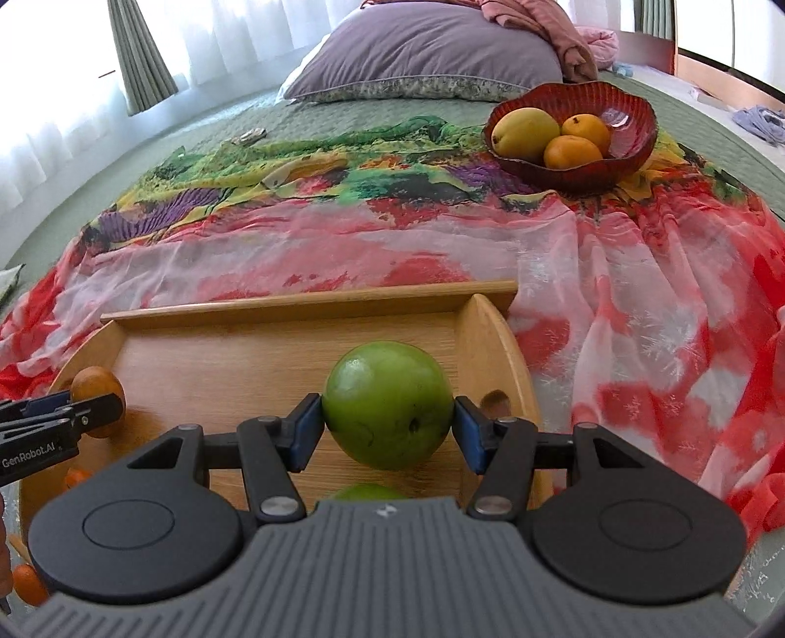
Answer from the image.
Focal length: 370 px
Operator: If the arm on the image's right takes whichever of the two is further right, which does it take, the green apple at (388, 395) or the brown round fruit at (93, 382)? Format: JSON
Robot: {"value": "the green apple"}
Operator: Suppose a leash fixed at the camera lets a toy go as far as the green apple at most. Could the toy get to the brown round fruit at (93, 382)? Format: JSON
Robot: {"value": "no"}
Operator: Would moving the gripper rightward in the image take it from the brown round fruit at (93, 382) toward the green apple? Format: JSON
Robot: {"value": "yes"}
Operator: Does the brown round fruit at (93, 382) fail to be nearer the lens than the green apple? Format: JSON
Robot: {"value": "yes"}
